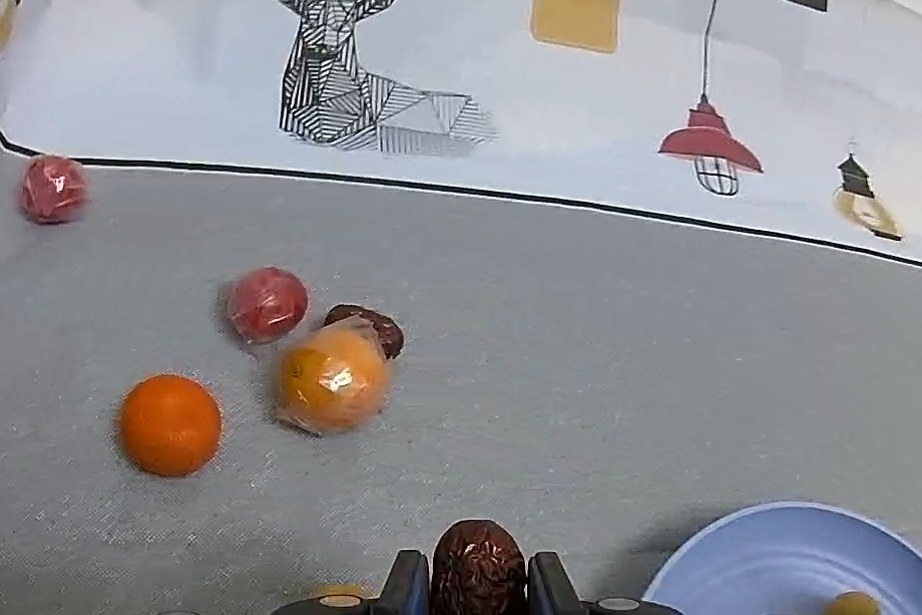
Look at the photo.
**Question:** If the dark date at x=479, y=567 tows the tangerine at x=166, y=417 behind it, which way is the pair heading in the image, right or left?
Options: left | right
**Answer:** right

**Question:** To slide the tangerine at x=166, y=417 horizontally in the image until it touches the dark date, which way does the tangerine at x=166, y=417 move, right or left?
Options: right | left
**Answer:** right

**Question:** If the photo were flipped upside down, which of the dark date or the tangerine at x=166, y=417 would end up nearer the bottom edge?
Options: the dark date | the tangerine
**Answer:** the tangerine

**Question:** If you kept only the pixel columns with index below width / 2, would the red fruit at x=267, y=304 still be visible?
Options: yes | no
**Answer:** yes

